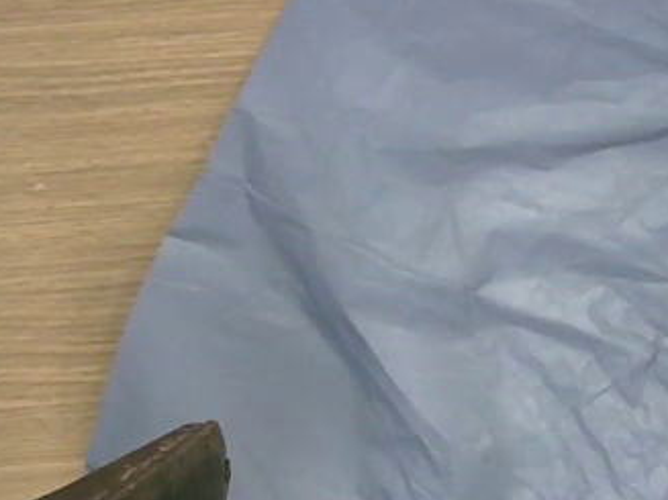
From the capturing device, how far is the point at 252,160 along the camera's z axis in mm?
378

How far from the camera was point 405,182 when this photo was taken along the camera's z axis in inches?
14.83

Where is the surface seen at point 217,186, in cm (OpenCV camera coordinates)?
(-4.4, -2.4, 36.9)

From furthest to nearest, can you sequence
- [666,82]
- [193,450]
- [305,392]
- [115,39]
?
[115,39] → [666,82] → [305,392] → [193,450]

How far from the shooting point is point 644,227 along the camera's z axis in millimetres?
364

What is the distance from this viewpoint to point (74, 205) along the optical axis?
1.271ft

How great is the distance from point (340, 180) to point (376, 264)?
0.126 ft

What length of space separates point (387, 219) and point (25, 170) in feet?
0.49

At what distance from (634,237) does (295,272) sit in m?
0.14

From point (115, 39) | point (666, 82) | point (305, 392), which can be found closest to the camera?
point (305, 392)

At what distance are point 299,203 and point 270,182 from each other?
0.01 metres

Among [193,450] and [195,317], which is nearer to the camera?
[193,450]

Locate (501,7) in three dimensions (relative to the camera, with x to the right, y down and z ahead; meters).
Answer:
(0.074, -0.107, 0.394)

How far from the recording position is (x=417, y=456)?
0.35m

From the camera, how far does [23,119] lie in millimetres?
398

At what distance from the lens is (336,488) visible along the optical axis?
13.55 inches

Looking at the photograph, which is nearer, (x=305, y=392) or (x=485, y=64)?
(x=305, y=392)

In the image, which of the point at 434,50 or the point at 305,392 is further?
the point at 434,50

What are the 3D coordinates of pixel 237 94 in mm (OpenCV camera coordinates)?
(-38, -64, 393)

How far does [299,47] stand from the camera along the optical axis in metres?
0.39

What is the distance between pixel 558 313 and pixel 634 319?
32mm

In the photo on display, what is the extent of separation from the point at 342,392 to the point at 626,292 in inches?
4.93

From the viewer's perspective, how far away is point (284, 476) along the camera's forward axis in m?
0.35
